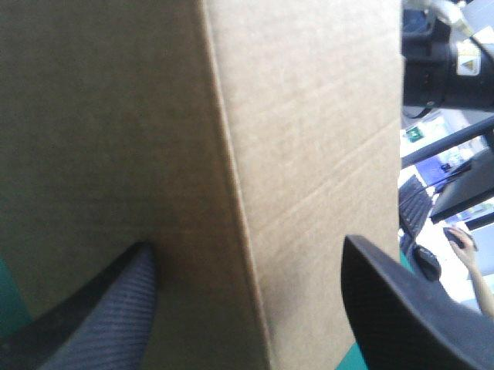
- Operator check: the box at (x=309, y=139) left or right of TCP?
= right
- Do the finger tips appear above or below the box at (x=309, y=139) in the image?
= below
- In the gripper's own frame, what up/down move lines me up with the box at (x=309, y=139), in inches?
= up 1.4
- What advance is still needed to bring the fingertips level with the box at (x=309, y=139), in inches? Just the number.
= 0.9
